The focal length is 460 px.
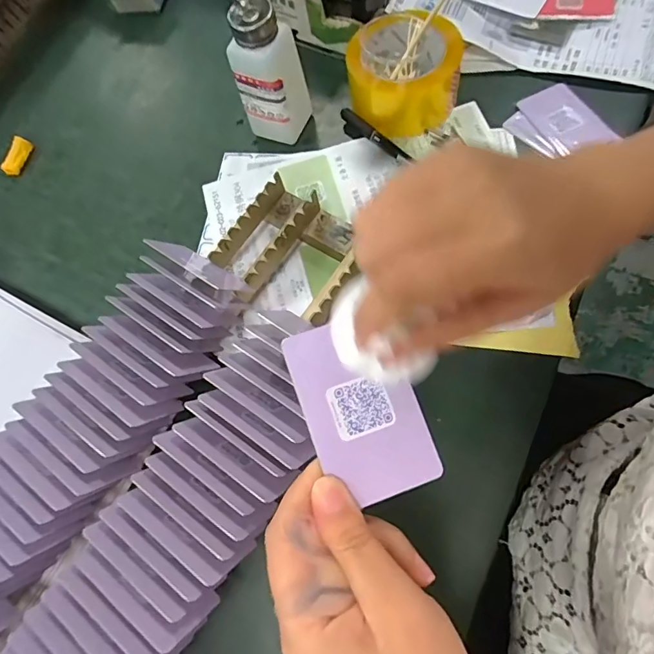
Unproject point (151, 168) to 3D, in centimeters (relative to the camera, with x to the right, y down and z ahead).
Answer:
(-19.0, -17.1, 49.4)

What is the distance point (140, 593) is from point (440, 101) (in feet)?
1.61

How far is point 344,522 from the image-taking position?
0.20 metres

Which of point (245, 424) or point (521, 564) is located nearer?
point (245, 424)

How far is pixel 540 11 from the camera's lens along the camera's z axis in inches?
18.92

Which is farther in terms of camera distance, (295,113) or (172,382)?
(295,113)

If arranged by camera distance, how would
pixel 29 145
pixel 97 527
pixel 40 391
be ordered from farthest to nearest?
1. pixel 29 145
2. pixel 40 391
3. pixel 97 527

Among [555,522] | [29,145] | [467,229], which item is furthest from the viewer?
[29,145]

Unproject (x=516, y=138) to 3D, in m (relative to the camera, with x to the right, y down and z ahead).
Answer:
(0.186, -0.185, 0.450)

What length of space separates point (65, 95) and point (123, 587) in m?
0.55

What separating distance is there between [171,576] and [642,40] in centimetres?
62.5

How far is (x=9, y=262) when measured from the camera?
0.47 metres

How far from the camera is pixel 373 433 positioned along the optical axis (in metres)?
0.22

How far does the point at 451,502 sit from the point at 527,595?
0.14 meters

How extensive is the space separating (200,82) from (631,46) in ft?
1.50

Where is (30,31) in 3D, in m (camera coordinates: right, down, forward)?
(-0.374, -0.373, 0.577)

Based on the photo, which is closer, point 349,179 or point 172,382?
point 172,382

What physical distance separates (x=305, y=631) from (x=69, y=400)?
24.4 cm

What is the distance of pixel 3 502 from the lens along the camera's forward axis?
1.008 feet

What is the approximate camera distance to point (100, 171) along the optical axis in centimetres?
50.3

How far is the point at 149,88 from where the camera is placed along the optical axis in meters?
0.54

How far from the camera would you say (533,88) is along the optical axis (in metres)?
0.47

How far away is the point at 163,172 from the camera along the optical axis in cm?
49.1
